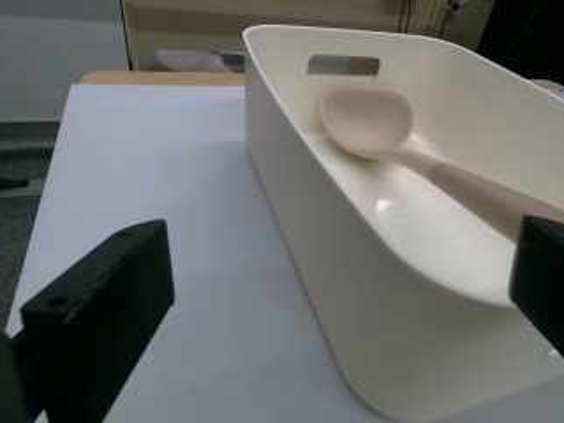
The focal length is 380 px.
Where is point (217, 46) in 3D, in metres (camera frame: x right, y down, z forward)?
(-0.235, -0.606, 1.417)

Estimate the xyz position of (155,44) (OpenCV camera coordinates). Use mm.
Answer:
(-438, -582, 1354)

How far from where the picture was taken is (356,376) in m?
0.165

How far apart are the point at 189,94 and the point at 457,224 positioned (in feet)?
0.952

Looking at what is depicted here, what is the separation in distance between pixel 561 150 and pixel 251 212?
0.713 feet

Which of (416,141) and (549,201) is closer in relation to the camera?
(549,201)

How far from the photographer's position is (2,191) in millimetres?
1158

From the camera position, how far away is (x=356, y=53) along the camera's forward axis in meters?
0.329

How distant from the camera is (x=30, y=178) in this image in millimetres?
1228

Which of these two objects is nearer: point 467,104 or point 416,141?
point 467,104

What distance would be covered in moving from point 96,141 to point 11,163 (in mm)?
1215

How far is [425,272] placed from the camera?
0.106 meters

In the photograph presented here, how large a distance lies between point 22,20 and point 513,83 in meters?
1.386

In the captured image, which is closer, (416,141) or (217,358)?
(217,358)

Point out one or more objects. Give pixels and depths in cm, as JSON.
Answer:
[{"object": "spoon", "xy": [395, 133], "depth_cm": 34.2}]

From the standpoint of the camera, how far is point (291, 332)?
0.198m

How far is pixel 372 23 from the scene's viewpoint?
1.517 m

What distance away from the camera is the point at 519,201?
0.142 meters
